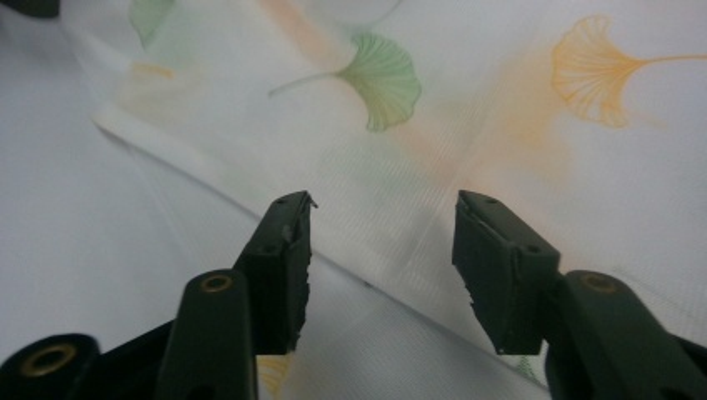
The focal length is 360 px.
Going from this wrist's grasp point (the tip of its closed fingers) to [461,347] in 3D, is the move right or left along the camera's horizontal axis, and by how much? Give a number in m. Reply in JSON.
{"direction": "right", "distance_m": 0.026}

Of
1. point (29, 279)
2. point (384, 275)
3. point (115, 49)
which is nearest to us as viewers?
point (384, 275)

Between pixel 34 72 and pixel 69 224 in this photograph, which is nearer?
pixel 69 224

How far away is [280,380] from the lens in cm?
13.6

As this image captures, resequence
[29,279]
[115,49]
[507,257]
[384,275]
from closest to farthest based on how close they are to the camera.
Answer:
[507,257]
[384,275]
[29,279]
[115,49]

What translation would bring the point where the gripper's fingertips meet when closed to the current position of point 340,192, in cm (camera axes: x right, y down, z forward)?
(-1.4, -1.0, 4.4)

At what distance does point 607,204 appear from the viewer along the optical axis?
0.155 m

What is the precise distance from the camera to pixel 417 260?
0.435 ft

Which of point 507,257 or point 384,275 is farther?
point 384,275

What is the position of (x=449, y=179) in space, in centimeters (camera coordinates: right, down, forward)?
(4.1, -0.9, 15.3)

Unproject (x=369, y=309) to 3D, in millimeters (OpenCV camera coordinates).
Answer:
(6, 40, 131)

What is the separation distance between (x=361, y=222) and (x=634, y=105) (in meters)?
0.140

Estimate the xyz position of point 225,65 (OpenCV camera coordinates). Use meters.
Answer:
(-0.070, -0.074, 0.200)

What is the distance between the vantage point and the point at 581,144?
0.166m

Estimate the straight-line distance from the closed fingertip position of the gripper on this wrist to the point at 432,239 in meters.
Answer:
0.034

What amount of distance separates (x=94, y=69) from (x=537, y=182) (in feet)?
0.847

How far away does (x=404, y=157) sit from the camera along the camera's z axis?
0.162 meters

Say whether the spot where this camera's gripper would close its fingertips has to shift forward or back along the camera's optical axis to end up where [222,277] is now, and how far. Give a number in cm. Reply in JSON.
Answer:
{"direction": "back", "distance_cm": 4.3}

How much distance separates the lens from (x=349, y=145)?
0.549 feet

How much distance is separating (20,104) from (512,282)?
28.4cm

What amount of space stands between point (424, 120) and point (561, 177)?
0.066m

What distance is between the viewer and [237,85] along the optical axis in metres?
0.193

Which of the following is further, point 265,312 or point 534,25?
point 534,25

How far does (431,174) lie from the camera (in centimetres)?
15.6

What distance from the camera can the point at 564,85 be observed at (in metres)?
0.177
